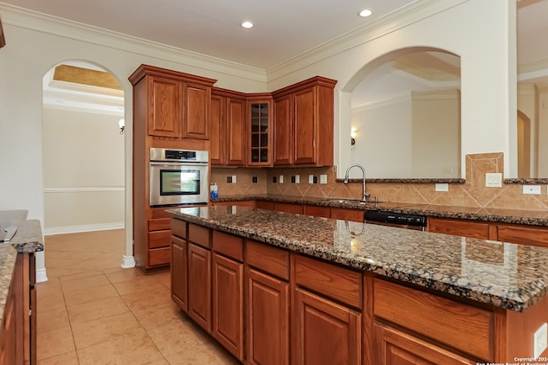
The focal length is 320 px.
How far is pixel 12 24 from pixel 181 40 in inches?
69.0

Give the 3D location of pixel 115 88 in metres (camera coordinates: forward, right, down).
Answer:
(6.11, -3.03, -1.79)

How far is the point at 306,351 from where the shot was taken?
1353mm

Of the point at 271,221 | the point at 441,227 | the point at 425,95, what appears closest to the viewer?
the point at 271,221

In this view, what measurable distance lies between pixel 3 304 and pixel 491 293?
116 centimetres

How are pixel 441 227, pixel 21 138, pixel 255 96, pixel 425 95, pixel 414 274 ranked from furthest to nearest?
pixel 425 95, pixel 255 96, pixel 21 138, pixel 441 227, pixel 414 274

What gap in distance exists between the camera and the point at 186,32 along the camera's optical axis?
3.93 m

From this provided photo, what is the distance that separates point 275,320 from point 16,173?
11.2 feet

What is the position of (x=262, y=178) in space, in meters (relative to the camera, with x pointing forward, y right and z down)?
(5.45, -0.19, -0.07)

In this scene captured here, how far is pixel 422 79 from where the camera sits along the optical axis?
214 inches

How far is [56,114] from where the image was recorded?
6304 mm

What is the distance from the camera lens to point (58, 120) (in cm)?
633

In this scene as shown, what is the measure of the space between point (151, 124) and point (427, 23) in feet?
10.3

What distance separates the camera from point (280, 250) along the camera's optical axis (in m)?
1.49

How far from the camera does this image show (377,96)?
259 inches

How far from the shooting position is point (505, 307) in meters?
0.73

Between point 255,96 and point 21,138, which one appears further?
point 255,96

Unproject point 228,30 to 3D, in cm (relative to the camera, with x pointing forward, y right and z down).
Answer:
(389, -56, -185)

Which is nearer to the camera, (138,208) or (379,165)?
(138,208)

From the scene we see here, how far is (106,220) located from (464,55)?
6.97 m

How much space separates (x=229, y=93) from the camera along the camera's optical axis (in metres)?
4.68

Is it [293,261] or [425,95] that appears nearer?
[293,261]

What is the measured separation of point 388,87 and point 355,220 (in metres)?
3.73
